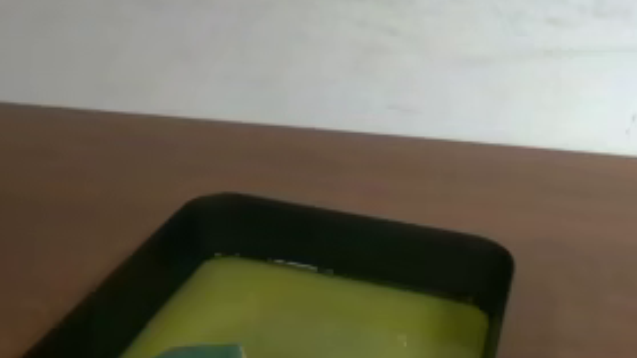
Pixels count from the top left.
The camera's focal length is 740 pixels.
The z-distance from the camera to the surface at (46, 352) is 319 millimetres.
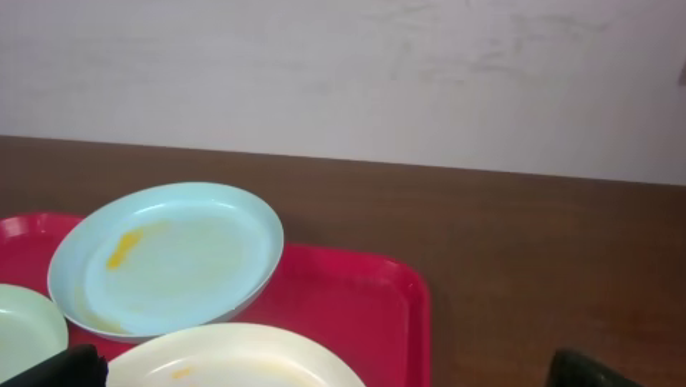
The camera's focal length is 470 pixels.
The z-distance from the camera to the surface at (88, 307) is 346 millimetres.
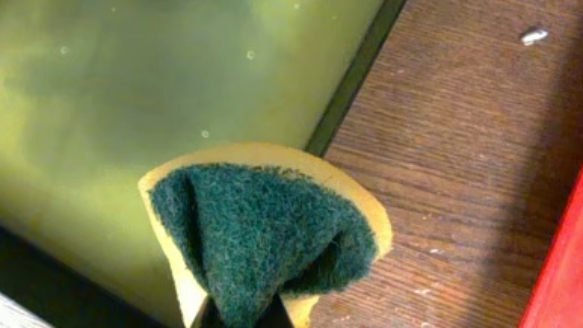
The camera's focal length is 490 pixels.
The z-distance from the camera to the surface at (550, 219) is 219 millimetres.
